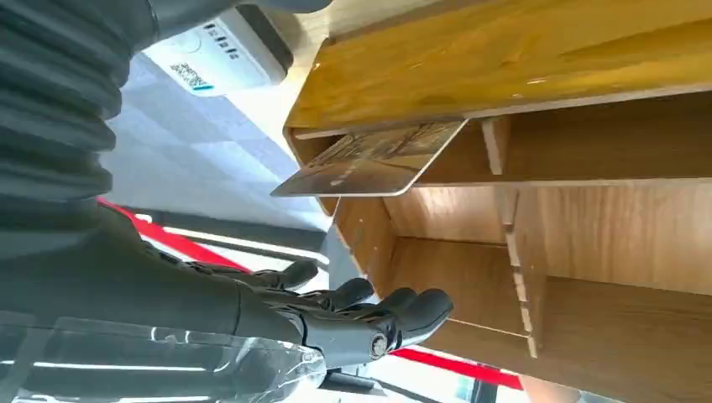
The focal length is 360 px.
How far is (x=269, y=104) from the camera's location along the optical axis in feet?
0.939

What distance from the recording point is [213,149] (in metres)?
2.420

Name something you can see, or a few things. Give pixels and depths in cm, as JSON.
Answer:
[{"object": "card", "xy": [374, 159], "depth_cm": 12.3}]

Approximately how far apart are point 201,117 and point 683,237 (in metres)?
2.227

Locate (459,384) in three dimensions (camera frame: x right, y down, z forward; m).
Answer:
(0.848, 1.491, 2.973)

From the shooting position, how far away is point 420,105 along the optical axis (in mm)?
141

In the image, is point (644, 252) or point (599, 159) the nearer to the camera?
point (599, 159)

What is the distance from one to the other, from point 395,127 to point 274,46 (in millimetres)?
103

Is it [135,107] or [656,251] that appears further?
[135,107]

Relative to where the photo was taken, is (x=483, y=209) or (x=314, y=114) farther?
(x=483, y=209)

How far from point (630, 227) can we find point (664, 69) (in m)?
0.108

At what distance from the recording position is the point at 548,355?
204 mm

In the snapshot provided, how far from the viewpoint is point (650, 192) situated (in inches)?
6.41

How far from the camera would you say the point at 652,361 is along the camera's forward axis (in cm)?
17.9

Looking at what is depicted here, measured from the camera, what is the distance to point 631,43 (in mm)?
104

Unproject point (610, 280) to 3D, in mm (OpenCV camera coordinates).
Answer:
(144, 43, 203)

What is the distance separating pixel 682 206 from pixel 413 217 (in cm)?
13.9

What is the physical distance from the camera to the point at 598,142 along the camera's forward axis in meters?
0.128
